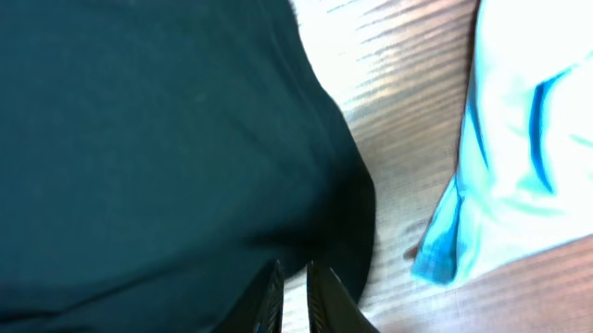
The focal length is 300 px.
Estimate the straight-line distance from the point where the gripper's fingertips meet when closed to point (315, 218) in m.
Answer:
0.139

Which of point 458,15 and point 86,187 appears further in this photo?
point 86,187

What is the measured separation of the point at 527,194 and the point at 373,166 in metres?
0.098

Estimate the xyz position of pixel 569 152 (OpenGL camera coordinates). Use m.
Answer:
(0.162, 0.008, -0.175)

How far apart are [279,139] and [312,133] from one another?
0.082ft

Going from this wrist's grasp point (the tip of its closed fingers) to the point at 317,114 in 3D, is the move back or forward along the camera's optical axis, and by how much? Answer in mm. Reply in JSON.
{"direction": "forward", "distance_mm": 119}

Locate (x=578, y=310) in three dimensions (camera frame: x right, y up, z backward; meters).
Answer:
(0.207, -0.105, -0.217)

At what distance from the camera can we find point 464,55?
190 millimetres

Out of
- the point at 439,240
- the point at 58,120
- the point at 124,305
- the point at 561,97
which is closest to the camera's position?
the point at 561,97

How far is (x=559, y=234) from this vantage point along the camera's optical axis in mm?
198

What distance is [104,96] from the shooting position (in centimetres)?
23.9

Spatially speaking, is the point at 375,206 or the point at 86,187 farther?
the point at 86,187

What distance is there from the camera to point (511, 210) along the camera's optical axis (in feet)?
0.641

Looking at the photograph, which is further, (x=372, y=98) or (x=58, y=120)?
(x=58, y=120)

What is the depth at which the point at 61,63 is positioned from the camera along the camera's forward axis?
0.780 feet

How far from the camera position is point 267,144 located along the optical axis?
225 millimetres

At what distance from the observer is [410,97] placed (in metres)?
0.202

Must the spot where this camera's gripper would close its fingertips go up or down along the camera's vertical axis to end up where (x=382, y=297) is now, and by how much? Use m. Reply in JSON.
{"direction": "down", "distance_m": 0.072}

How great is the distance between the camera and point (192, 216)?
25.0 cm

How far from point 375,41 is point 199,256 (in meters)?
0.218

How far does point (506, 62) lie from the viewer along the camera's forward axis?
0.548 ft

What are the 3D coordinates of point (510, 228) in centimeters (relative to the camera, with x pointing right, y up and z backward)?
(14.5, -4.2, -20.0)

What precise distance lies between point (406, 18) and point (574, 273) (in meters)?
0.214

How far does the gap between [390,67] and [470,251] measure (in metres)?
0.134

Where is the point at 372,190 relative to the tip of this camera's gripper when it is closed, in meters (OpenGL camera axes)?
(0.058, 0.017, -0.126)

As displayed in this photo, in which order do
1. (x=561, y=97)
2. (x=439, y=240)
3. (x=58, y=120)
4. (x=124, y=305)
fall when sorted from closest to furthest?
(x=561, y=97), (x=439, y=240), (x=58, y=120), (x=124, y=305)

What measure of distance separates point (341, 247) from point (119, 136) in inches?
7.91
